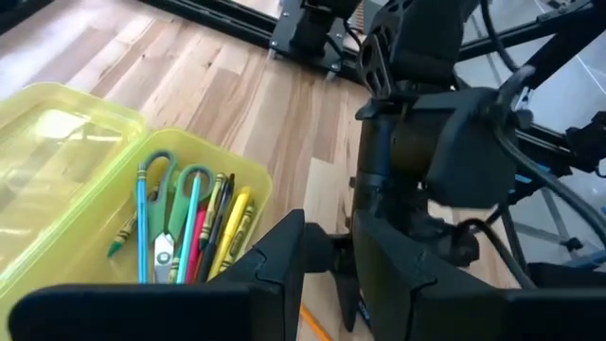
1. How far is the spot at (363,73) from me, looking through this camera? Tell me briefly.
Somewhere near 0.273 m.
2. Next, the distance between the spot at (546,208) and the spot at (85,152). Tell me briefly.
Roughly 2.611 m.
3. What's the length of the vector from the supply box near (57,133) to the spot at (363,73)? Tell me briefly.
I'd say 0.318 m.
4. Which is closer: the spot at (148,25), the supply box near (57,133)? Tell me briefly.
The supply box near (57,133).
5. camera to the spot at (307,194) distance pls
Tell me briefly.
Roughly 0.381 m from the viewpoint.
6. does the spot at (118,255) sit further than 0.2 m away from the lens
yes
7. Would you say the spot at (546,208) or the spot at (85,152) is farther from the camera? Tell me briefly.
The spot at (546,208), it's more distant.
